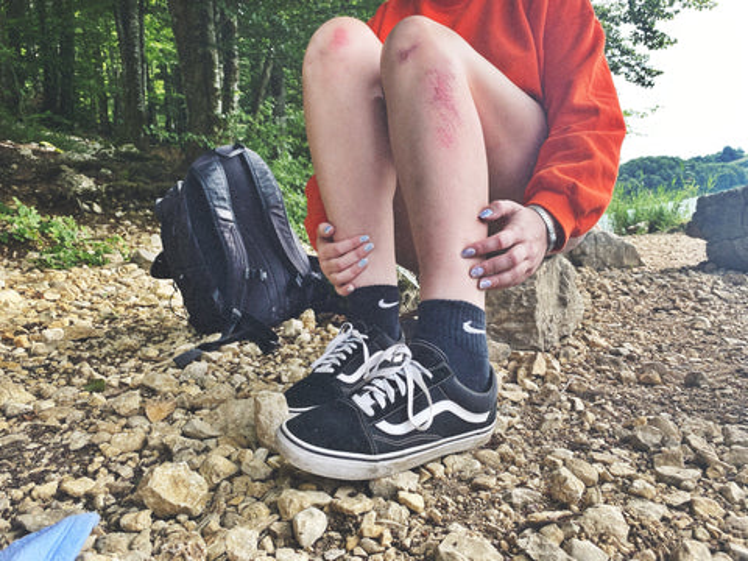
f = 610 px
Query: What's the actual width across the backpack (m)? Roughly is fine. Just the number.
Result: 0.28
Query: ok so the backpack and the black sneaker at (391, 419), which one is further away from the camera in this shot
Result: backpack
Query: Could you tell me how long the black sneaker at (391, 419) is in the real world (m)? Roughly is fine. Just the number.
Result: 0.25
Query: From this vantage point, how far off is the black sock at (457, 338) (m)? Roughly is fine. Just the number.
Result: 0.70
